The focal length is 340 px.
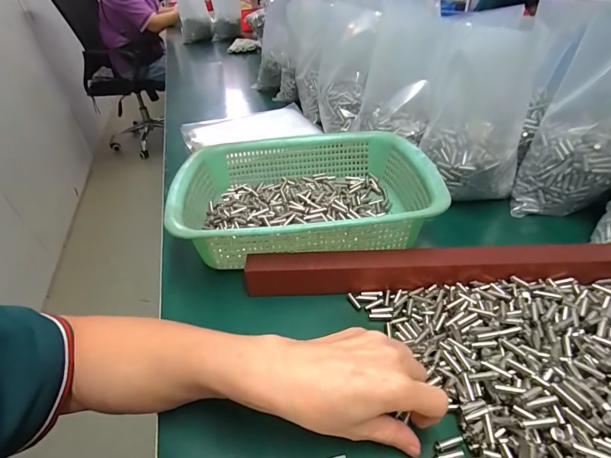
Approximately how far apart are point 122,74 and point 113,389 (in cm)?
230.8

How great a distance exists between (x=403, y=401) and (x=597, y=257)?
268 mm

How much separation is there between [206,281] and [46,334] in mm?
163

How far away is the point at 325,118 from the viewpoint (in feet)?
2.138

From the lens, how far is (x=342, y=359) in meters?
0.222

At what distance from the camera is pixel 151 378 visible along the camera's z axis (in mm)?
244

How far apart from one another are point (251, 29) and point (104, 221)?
48.12 inches

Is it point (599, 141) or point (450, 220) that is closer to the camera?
point (599, 141)

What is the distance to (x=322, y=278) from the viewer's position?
1.126 ft

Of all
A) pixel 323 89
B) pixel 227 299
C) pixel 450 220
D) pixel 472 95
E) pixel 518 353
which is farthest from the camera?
pixel 323 89

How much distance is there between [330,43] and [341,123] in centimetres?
15.2

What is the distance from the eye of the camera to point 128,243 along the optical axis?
1815mm

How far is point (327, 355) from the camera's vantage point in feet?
0.735

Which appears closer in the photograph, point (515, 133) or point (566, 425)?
point (566, 425)

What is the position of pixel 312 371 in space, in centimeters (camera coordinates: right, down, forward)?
(0.4, 9.0, 21.5)

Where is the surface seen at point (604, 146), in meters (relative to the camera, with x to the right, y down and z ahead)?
(0.343, -0.094, 0.394)

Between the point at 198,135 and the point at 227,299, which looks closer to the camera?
the point at 227,299

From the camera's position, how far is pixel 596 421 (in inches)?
8.20

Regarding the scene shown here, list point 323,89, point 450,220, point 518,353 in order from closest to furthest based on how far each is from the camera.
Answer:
point 518,353
point 450,220
point 323,89

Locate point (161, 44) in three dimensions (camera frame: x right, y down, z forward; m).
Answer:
(-0.956, -1.226, 2.263)

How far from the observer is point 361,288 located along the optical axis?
359mm

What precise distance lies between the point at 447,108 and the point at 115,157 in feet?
8.345

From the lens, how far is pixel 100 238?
1.774 m
